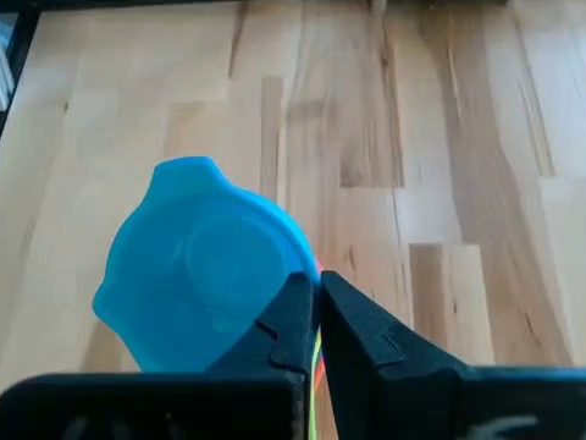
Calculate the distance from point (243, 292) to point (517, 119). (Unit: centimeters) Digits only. 26.1
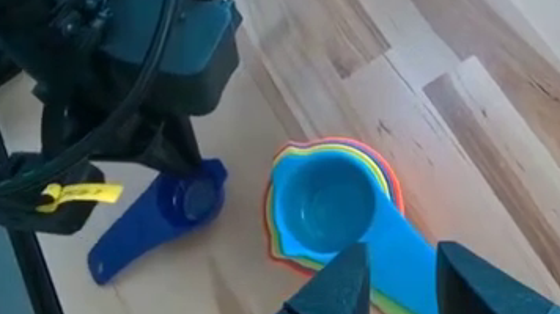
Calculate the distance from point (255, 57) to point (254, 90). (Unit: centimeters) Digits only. 2.8
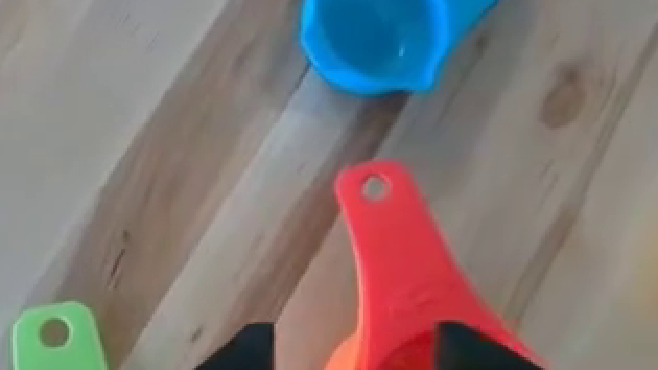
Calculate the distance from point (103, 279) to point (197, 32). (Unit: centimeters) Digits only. 10.8
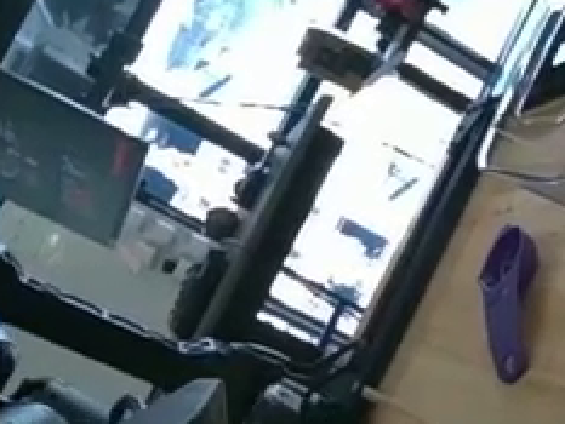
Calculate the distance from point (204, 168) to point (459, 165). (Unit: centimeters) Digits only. 255.2
